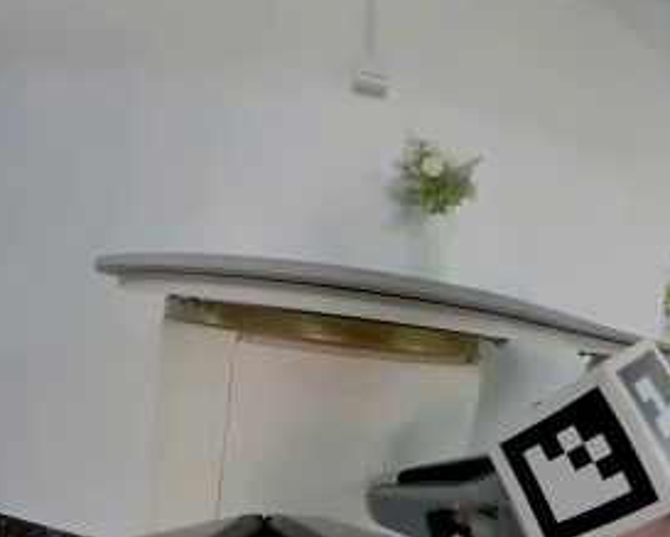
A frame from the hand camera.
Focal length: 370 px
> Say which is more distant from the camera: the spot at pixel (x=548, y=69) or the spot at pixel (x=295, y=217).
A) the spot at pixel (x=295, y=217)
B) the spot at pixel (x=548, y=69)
B)
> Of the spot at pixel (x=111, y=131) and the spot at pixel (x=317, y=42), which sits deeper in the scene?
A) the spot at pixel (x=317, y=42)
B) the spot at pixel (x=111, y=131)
A)
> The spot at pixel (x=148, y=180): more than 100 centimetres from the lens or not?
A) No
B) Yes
A)
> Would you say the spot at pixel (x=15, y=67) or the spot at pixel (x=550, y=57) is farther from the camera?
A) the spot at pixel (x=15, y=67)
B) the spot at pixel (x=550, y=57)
B)
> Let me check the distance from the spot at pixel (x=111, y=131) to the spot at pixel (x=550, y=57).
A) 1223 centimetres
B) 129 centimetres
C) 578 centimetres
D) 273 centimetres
B)
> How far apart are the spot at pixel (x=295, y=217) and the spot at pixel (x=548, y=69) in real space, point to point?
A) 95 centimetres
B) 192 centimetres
A)
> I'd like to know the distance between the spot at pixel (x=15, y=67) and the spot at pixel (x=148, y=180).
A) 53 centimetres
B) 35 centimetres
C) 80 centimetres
A)
